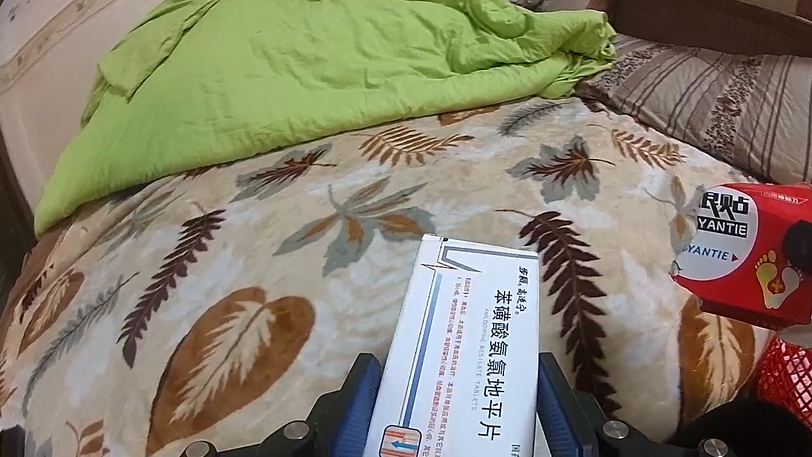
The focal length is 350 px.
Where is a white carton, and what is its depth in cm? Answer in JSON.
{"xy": [450, 443], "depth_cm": 9.6}
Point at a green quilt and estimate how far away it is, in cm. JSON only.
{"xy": [360, 31], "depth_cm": 55.2}
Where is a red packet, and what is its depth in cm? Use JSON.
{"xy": [733, 264], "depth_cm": 11.3}
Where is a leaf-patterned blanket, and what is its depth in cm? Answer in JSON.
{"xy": [198, 305], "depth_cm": 24.6}
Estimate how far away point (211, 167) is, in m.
0.46
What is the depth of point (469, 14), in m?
0.62
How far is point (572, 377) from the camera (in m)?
0.20
